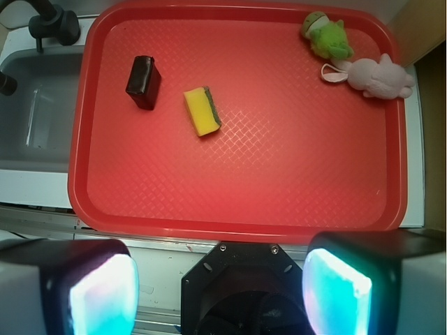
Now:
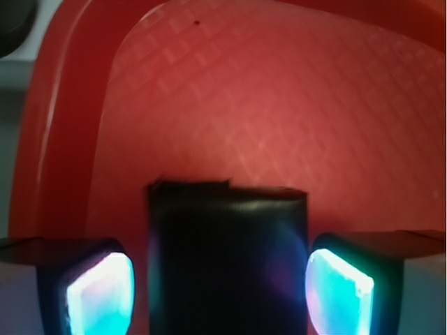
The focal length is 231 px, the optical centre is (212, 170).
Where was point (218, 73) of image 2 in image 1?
[131, 40]
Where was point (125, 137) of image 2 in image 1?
[108, 58]
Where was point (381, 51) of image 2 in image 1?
[176, 26]
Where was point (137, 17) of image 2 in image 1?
[110, 30]
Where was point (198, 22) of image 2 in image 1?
[125, 28]
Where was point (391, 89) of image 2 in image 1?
[179, 36]
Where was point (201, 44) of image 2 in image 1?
[126, 34]
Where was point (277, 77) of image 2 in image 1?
[146, 38]
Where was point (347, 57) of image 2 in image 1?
[165, 30]
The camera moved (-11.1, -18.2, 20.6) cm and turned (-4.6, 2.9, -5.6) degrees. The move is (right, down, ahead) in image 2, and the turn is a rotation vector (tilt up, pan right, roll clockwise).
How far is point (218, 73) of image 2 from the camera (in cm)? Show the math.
Match in image 1: (131, 40)
Lens distortion: too large to triangulate
Estimated depth ≈ 8.3 cm
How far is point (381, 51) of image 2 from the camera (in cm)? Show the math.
Match in image 1: (176, 26)
Lens distortion: too large to triangulate
Estimated depth ≈ 8.4 cm
